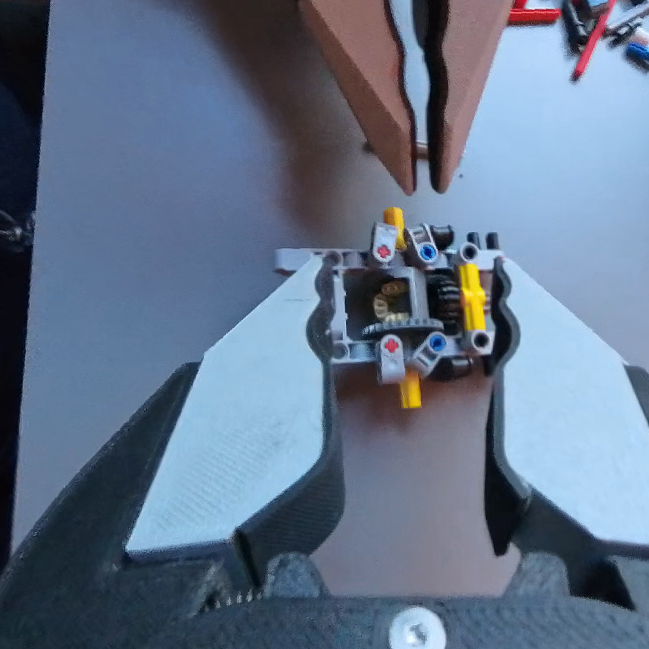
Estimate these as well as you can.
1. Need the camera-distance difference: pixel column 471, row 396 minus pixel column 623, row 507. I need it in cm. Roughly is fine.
Approx. 12 centimetres.
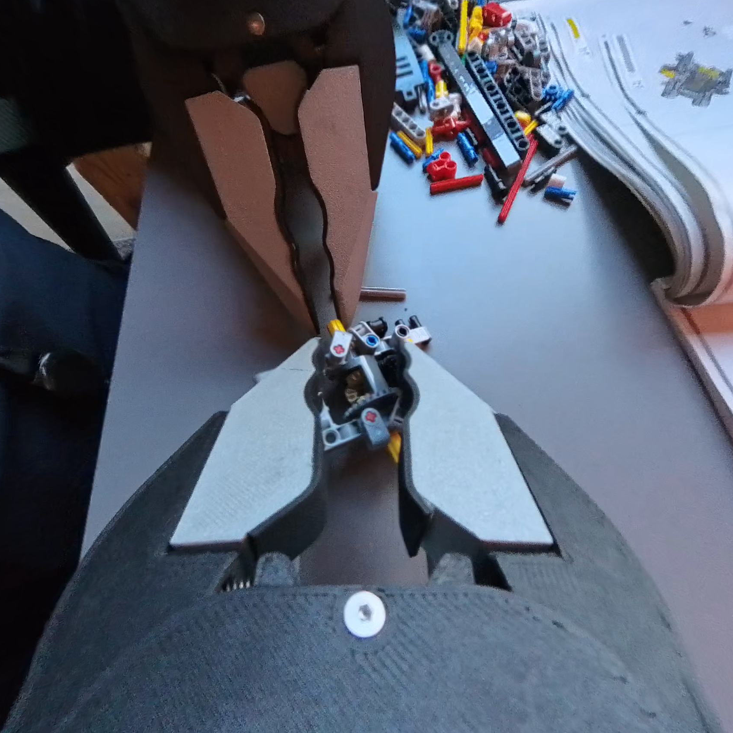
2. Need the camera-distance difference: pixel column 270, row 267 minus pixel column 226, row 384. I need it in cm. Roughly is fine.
Approx. -3 centimetres.
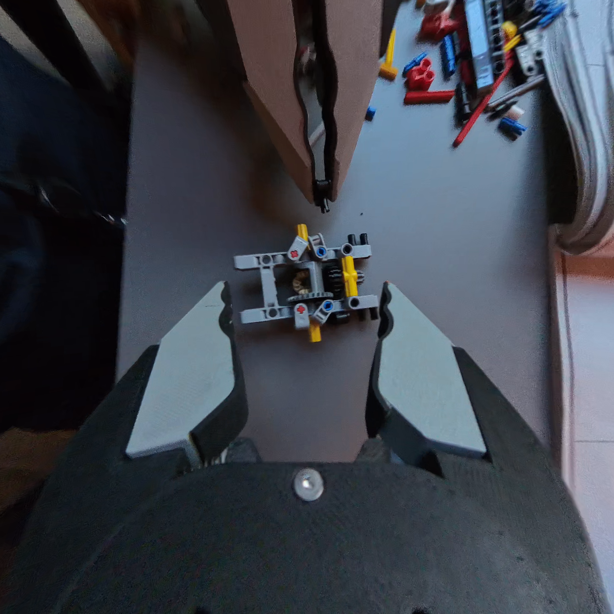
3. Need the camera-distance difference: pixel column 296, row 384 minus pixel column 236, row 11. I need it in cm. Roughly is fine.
Approx. 8 centimetres.
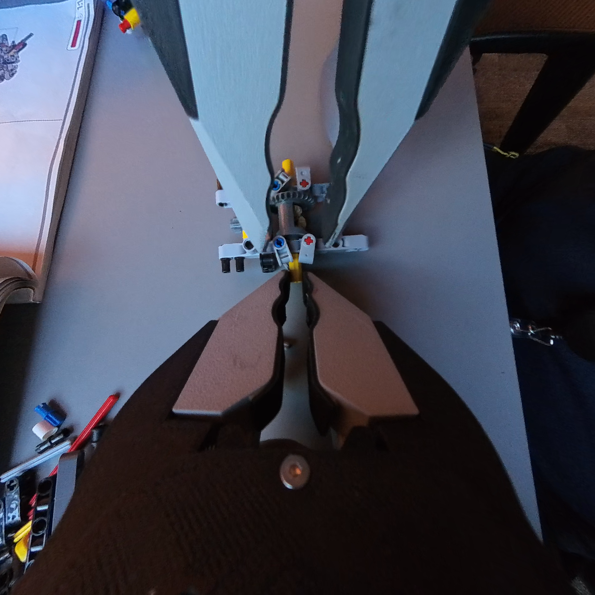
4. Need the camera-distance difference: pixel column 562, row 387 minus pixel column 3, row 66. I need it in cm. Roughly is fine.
Approx. -5 centimetres.
